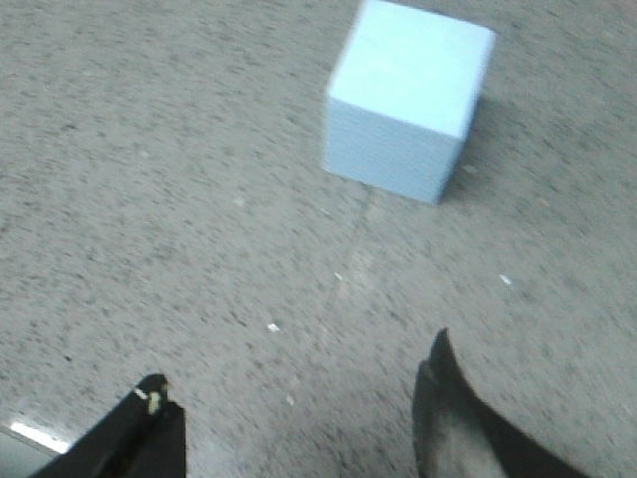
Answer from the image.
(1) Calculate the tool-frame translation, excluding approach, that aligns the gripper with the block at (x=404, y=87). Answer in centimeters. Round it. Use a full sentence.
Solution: To center the block at (x=404, y=87) on the tool axis, the gripper moves 5 centimeters to the right and 6 centimeters up.
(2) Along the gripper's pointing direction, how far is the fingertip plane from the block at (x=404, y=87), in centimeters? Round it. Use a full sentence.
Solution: Ignoring sideways offset, the block at (x=404, y=87) is ahead of the fingertips along the gripper's pointing direction by 14 centimeters.
